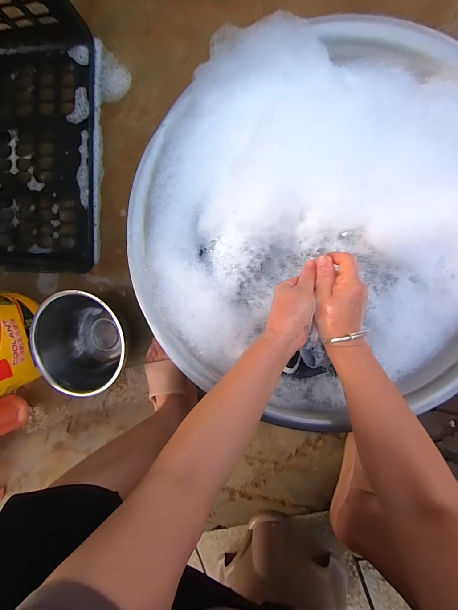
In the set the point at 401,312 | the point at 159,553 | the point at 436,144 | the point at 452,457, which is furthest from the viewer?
the point at 452,457

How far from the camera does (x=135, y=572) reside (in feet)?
0.62

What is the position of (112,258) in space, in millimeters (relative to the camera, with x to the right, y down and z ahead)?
(-264, -106, 614)

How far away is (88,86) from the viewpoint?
0.57 metres

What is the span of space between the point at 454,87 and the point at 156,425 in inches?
24.41

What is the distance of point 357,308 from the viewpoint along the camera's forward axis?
314mm

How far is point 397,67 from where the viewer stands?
346 millimetres

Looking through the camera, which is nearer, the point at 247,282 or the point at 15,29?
the point at 247,282

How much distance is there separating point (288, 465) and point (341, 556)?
0.20 metres

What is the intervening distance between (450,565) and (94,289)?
66.1cm

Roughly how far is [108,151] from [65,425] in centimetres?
66.5

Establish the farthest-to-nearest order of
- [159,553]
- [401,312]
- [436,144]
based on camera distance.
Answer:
[401,312] → [436,144] → [159,553]

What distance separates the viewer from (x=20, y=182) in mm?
605

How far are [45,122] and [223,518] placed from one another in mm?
922

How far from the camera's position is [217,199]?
0.40 m

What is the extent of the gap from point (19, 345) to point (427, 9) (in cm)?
100.9

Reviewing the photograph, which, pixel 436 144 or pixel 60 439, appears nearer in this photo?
pixel 436 144

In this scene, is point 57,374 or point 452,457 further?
point 57,374

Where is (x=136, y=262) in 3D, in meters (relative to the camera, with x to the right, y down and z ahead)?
(-0.144, -0.065, 0.419)

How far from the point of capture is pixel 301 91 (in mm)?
352

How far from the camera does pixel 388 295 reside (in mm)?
413

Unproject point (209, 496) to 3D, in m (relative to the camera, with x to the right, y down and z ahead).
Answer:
(-0.019, 0.187, 0.263)

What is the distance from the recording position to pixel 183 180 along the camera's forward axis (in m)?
0.41
